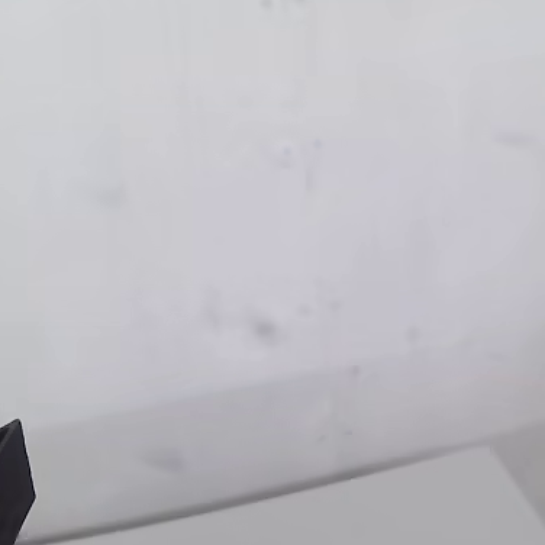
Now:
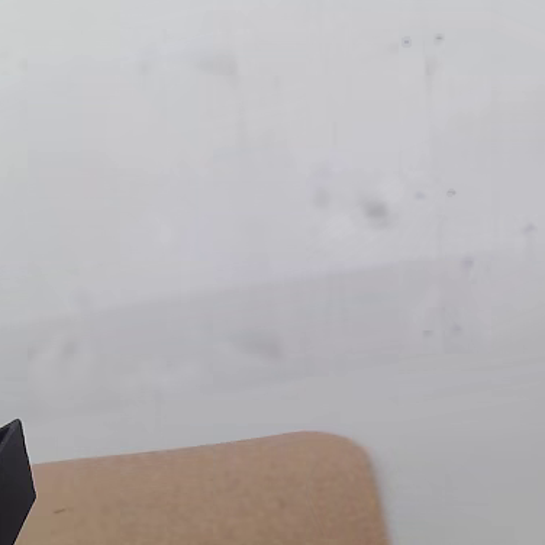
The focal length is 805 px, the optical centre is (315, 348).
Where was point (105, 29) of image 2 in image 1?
[0, 165]
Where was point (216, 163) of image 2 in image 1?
[111, 292]
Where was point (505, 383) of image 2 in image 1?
[393, 508]
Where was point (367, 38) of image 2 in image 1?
[249, 163]
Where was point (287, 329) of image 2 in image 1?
[187, 443]
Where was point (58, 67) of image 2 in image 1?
out of view
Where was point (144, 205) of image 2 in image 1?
[45, 334]
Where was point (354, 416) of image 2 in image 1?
out of view
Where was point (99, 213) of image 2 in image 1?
[4, 344]
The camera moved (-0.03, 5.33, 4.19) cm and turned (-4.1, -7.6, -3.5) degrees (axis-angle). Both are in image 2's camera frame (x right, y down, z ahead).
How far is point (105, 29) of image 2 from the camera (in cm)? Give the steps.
Same point in image 1: (0, 165)
Lens distortion: too large to triangulate
Depth ≈ 63.7 cm
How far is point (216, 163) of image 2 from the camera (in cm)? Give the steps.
Same point in image 1: (111, 292)
Lens distortion: too large to triangulate
Depth ≈ 71.1 cm
